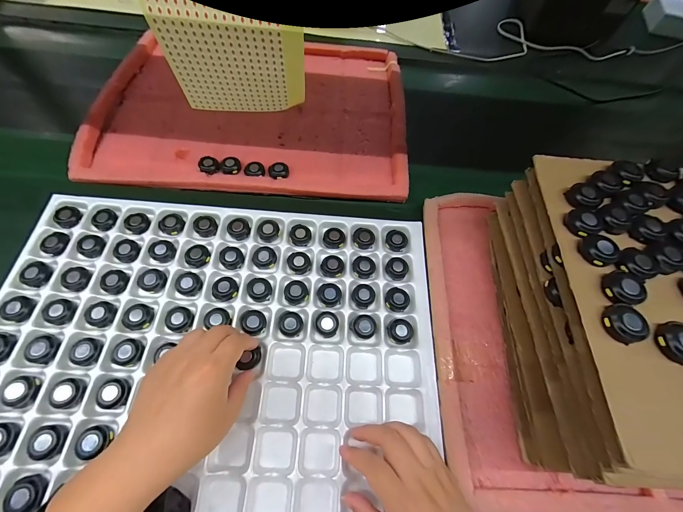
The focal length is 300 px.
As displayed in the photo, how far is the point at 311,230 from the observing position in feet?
1.362

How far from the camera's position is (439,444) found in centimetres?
30.1

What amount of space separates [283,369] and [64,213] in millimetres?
358

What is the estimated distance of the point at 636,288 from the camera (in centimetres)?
24.8

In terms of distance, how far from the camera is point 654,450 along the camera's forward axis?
31.4cm

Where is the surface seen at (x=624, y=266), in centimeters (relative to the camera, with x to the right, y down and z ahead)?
(25.4, 0.9, 26.6)

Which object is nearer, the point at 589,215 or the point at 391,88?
the point at 589,215

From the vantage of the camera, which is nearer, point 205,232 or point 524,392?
point 524,392

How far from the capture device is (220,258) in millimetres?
384

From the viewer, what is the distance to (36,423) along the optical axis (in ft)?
0.954

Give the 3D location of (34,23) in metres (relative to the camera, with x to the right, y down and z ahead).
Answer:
(-0.653, -0.495, 0.631)

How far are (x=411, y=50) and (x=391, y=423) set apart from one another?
778 millimetres

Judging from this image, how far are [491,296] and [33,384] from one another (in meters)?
0.528

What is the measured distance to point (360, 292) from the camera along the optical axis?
14.81 inches

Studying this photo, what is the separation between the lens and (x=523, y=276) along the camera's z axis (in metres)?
0.330

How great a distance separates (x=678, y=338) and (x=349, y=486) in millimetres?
309

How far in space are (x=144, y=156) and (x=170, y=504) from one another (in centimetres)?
45.7

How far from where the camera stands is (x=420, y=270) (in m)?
0.394

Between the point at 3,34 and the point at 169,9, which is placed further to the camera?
the point at 3,34

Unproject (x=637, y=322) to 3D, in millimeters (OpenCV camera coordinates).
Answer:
(234, 53, 234)

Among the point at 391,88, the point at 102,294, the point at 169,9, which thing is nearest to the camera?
the point at 169,9

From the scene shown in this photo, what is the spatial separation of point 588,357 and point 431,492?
6.71 inches

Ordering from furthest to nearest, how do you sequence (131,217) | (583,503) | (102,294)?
(131,217) → (102,294) → (583,503)
